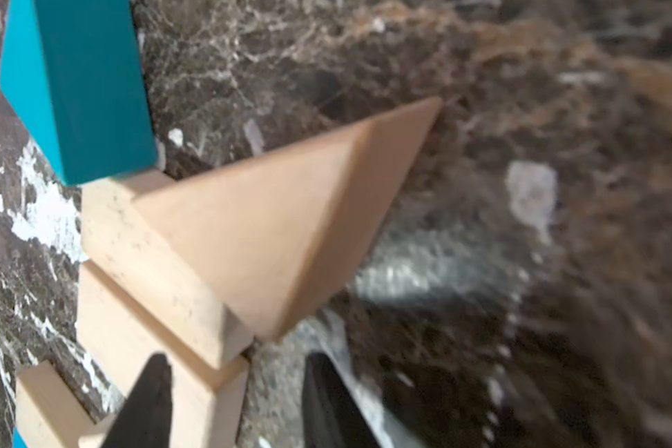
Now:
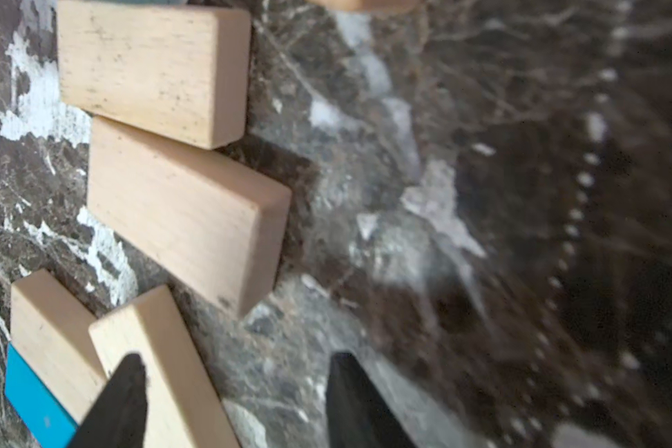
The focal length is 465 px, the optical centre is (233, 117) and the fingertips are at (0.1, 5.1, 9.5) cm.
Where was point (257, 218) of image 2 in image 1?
[212, 400]
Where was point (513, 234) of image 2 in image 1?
out of view
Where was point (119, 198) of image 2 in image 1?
[101, 340]
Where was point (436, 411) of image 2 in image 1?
out of view
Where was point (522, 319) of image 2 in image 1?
out of view
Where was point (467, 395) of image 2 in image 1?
out of view
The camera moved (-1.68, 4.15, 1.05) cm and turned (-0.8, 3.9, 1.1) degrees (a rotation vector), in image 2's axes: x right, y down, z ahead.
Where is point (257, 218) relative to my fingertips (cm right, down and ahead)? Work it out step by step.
Same point in image 1: (212, 400)
Lens distortion: small
Corrected for the turn = (212, 400) rotated by (0.8, -3.9, -1.1) degrees = (186, 393)
Parallax in y = 393 − 218 = 175 px
Pixels from centre = 393 − 117 = 276 px
Depth = (focal length × move down − pixels from centre × move ahead) ÷ parallax = (465 × 4.15 − 276 × 1.05) ÷ 175 = (1929.75 − 289.8) ÷ 175 = 1639.95 ÷ 175 = 9.4 cm
Right of the camera = (x − centre x) × depth ÷ focal length = (257 − 233) × 9.4 ÷ 465 = 0.5 cm
Down from the camera = (y − centre y) × depth ÷ focal length = (218 − 117) × 9.4 ÷ 465 = 2.0 cm
From the fingertips = (right, down, depth) − fingertips = (0.5, 2.0, 9.4) − (0.1, 5.1, 9.5) = (0.4, -3.1, -0.1) cm
Between the fingers? no
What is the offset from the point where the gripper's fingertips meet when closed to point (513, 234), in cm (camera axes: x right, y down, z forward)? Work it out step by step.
Same point in image 1: out of view, so can't triangulate
Estimated depth ≈ 8.4 cm
Right of the camera = (x − centre x) × depth ÷ focal length = (513 − 233) × 8.4 ÷ 465 = 5.1 cm
Down from the camera = (y − centre y) × depth ÷ focal length = (234 − 117) × 8.4 ÷ 465 = 2.1 cm
From the fingertips = (right, down, depth) − fingertips = (5.1, 2.1, 8.4) − (0.1, 5.1, 9.5) = (5.0, -3.0, -1.1) cm
Between the fingers? no
